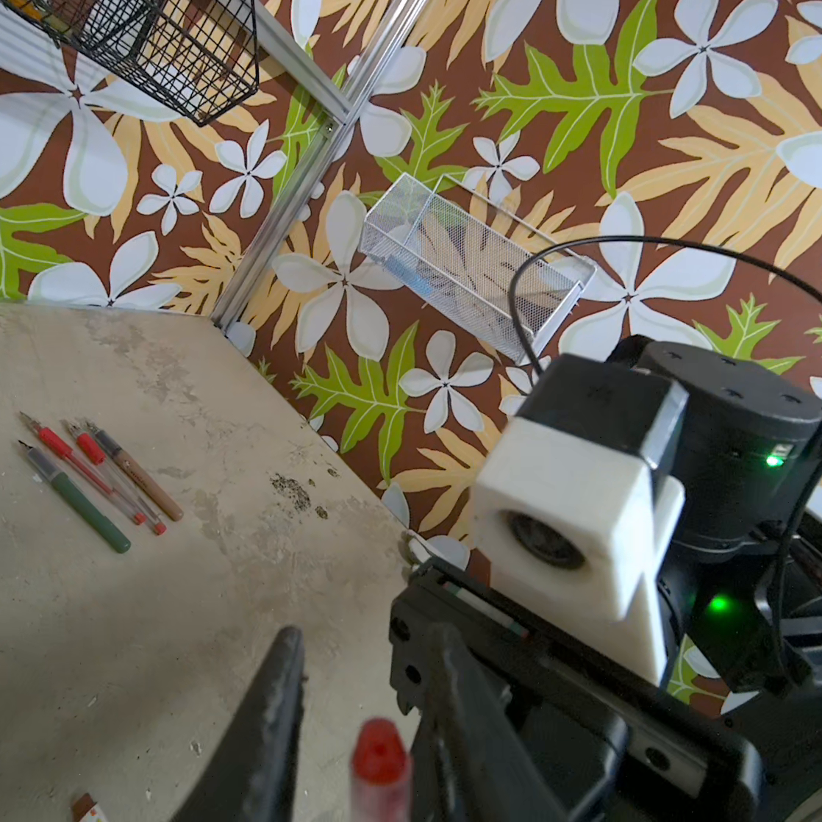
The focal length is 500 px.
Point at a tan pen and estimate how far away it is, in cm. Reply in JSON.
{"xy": [111, 446], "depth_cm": 45.8}
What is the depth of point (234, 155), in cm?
69.6
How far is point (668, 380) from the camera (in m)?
0.11
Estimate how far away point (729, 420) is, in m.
0.16
